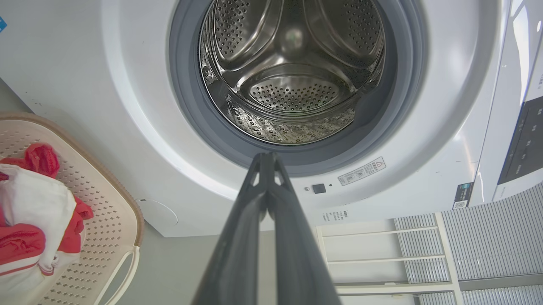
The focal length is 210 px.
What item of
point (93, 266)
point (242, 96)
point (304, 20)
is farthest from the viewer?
point (242, 96)

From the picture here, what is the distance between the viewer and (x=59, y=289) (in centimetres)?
33.3

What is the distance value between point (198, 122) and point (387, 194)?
1.149ft

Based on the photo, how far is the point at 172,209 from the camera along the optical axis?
484 millimetres

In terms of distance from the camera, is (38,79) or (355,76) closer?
(38,79)

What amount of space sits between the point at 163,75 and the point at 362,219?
44.0cm

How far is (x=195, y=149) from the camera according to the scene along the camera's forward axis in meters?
0.39

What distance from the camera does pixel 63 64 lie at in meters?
0.30

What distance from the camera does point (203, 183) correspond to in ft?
1.36

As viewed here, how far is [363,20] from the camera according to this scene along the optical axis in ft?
1.75

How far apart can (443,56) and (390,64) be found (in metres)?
0.06

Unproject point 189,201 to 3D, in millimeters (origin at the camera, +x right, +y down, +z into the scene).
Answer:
(-175, 116, 452)

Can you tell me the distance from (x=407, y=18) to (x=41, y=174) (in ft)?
1.85

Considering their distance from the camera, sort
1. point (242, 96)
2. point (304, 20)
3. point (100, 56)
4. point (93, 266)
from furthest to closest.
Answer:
point (242, 96) → point (304, 20) → point (93, 266) → point (100, 56)

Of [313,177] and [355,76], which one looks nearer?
[313,177]

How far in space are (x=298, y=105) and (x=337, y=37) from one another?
24.7cm

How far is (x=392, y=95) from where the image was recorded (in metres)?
0.28

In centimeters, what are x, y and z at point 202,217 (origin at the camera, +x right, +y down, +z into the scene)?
(-15.8, 16.2, 48.4)

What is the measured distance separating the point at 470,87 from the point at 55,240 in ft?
2.03

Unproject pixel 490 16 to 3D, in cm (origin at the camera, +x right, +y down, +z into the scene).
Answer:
(23.3, -14.0, 20.3)

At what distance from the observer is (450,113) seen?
27.8 cm

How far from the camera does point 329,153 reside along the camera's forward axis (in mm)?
369

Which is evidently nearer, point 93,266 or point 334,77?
point 93,266
